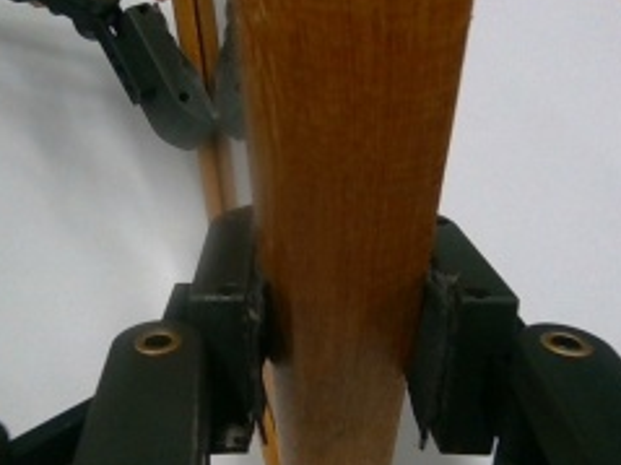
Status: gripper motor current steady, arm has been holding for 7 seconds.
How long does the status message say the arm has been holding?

The arm has been holding for 7 seconds.

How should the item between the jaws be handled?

Grip it firmly and evenly on both sides, without squeezing hard enough to dent or scratch it.

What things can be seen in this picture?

A brown wooden bar held between two dark gripper jaws, a thinner strip of wood behind it, another dark mechanical part at the upper left, and a pale background.

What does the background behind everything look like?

A plain, pale white surface

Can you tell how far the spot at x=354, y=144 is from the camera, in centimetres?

6.4 cm.

